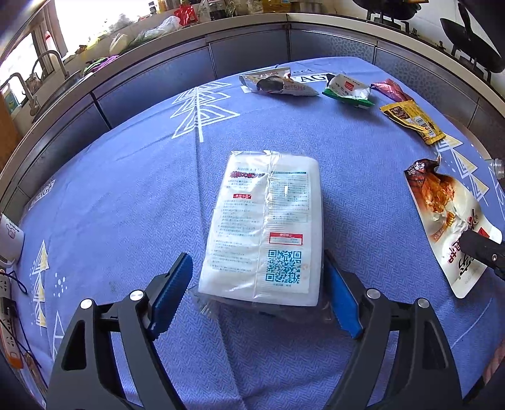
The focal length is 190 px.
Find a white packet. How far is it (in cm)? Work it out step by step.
Position in the image: (268, 226)
Edge pixels: (208, 234), (323, 237)
Apparent span = √((323 − 208)² + (237 − 234)²) = 115 px
Physical span ≈ 6.0 cm
Distance = focal length × physical span ÷ apparent span = 190 × 6.0 ÷ 115 = 9.9 cm
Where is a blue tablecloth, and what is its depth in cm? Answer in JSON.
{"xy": [126, 190], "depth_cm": 17.7}
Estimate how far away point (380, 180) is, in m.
0.143
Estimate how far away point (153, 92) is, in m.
0.447
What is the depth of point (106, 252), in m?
0.140
